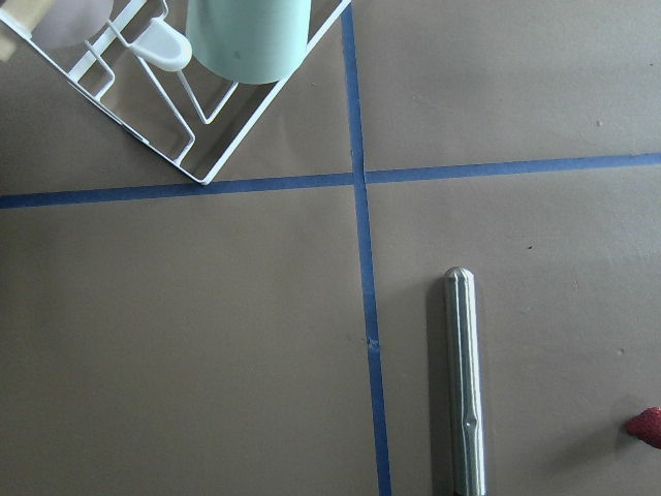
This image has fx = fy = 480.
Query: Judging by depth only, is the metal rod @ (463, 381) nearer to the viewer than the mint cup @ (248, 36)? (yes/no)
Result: No.
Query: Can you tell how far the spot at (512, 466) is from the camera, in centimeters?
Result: About 38 centimeters.
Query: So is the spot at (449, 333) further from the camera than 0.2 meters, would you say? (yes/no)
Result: Yes.
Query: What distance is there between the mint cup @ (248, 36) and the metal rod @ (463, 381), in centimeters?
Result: About 28 centimeters.
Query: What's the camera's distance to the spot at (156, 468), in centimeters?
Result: About 37 centimeters.
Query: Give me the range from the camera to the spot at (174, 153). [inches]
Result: About 15 inches.
